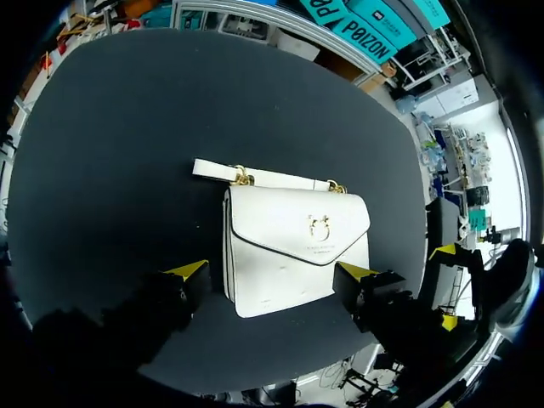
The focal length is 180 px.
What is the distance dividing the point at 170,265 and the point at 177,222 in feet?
0.176

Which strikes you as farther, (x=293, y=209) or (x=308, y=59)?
(x=308, y=59)

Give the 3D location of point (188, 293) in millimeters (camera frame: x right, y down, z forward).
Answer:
(-40, 43, 72)

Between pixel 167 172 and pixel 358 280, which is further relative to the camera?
pixel 167 172

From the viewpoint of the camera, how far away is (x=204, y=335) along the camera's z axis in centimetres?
18.1

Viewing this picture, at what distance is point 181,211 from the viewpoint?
0.196m

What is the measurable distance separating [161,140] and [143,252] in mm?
143

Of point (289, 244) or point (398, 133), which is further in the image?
point (398, 133)

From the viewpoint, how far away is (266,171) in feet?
0.809

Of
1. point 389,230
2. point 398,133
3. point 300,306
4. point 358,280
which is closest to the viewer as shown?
point 358,280

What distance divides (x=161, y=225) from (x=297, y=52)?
1.205 metres

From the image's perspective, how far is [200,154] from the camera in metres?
0.214

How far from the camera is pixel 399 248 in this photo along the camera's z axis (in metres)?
0.371

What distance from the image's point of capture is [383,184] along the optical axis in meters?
0.368

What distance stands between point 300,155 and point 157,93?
250 millimetres

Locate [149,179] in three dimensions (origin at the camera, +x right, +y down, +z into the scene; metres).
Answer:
(-0.150, -0.028, 0.183)

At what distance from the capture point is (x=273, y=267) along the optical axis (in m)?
0.179

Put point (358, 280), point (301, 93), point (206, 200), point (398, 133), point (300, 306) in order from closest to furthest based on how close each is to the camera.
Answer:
point (358, 280) → point (206, 200) → point (300, 306) → point (301, 93) → point (398, 133)

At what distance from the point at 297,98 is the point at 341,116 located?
111 millimetres

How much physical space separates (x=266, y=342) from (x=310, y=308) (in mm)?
89

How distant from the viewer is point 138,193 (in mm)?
176

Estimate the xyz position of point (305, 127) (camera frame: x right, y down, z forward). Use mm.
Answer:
(59, -132, 291)

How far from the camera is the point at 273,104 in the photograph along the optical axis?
0.893 ft
